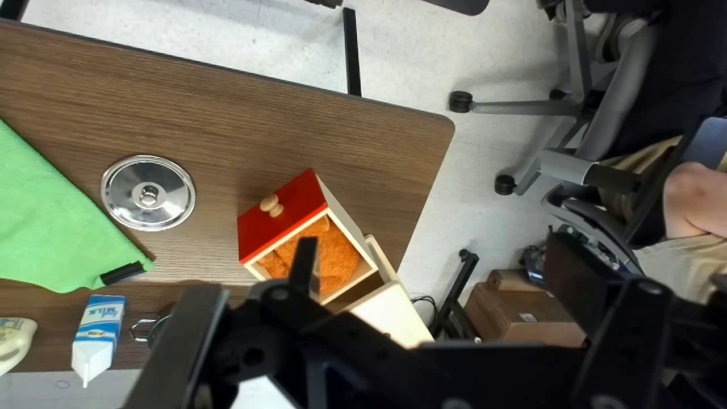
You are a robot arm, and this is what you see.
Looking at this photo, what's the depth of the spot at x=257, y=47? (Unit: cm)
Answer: Maybe 107 cm.
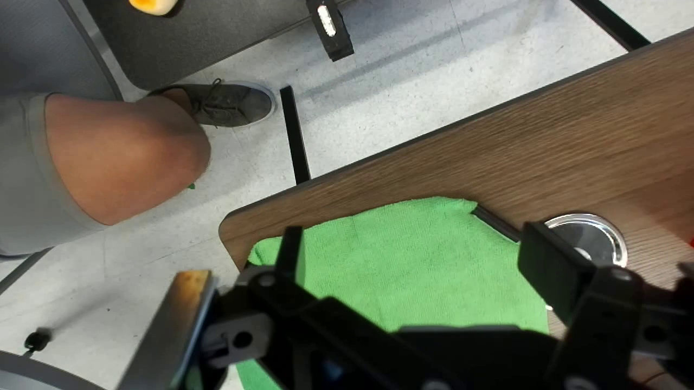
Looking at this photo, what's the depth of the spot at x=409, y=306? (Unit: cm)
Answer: Maybe 38 cm.
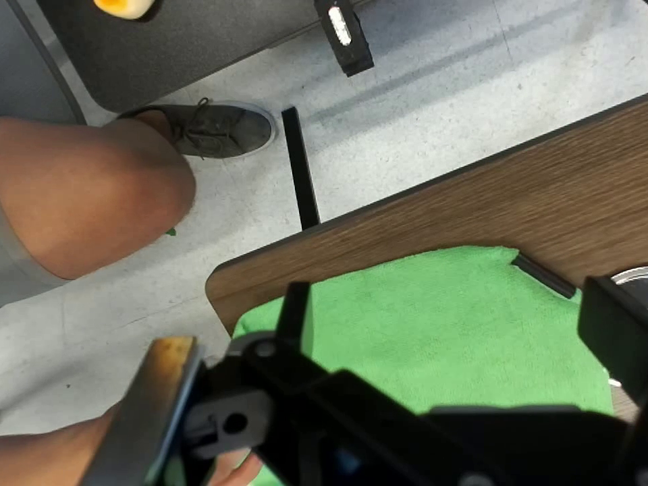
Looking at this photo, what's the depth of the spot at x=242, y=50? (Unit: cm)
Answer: Maybe 32 cm.
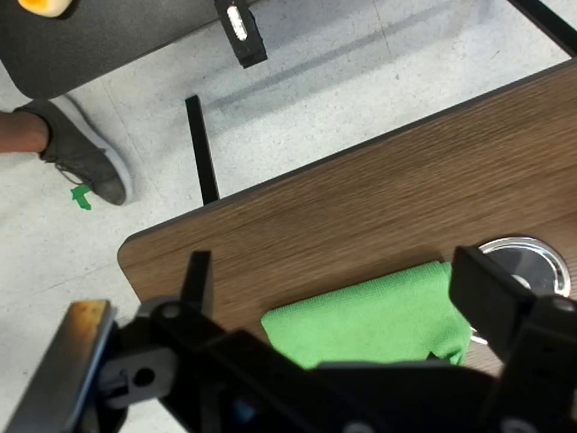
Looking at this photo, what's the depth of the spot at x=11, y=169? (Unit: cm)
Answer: Maybe 102 cm.
